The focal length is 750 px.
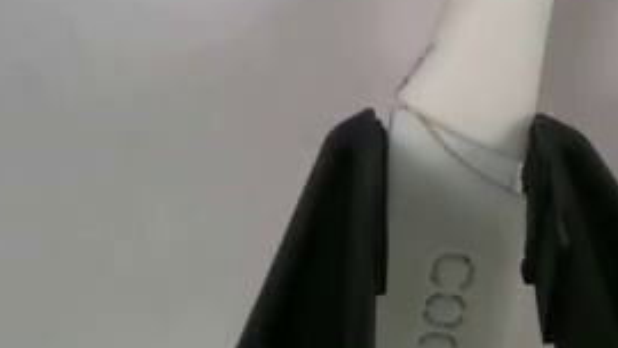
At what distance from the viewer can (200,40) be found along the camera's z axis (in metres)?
0.166

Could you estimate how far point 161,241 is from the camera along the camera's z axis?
0.172 m

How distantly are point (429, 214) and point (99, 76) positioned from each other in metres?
0.087

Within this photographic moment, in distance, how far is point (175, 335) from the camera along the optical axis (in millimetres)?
176

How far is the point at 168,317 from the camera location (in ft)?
0.575

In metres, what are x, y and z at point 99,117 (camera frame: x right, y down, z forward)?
(-0.046, -0.013, 0.172)

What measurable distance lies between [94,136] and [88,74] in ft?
0.045

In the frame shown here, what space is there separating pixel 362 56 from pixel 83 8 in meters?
0.063

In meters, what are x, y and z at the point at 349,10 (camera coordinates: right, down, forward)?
(0.009, -0.035, 0.160)

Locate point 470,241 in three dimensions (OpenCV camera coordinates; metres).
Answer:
(0.027, 0.011, 0.122)

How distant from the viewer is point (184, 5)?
0.546ft

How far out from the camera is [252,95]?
0.165 m

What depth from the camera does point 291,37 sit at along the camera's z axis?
16.3cm

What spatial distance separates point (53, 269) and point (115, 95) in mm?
42

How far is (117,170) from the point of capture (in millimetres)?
172

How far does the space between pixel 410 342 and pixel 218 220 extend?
5.8 centimetres

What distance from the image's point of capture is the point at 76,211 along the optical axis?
0.573 ft

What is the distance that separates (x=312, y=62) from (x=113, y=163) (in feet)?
0.164
